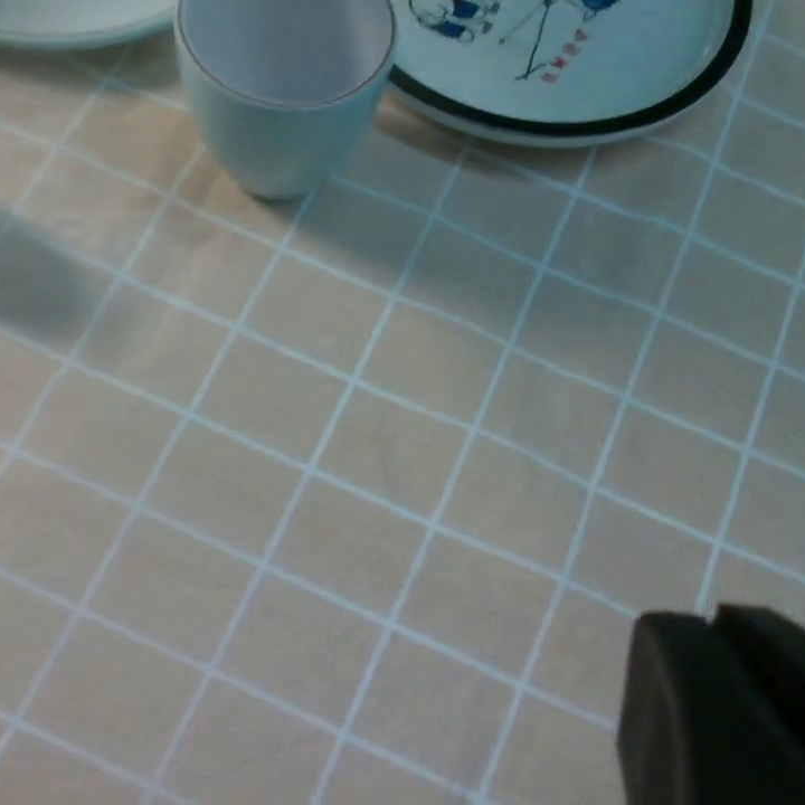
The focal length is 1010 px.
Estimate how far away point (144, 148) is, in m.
0.40
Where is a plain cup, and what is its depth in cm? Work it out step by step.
Location: (286, 59)
Edge pixels: (189, 99), (379, 99)
Size in pixels = 379 - 189 = 190 px
True size ≈ 6.4 cm
Distance from the camera = focal length · true size / size in pixels = 1010 · 6.4 / 190 = 34.0 cm
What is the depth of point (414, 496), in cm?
36.1
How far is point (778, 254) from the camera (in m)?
0.41
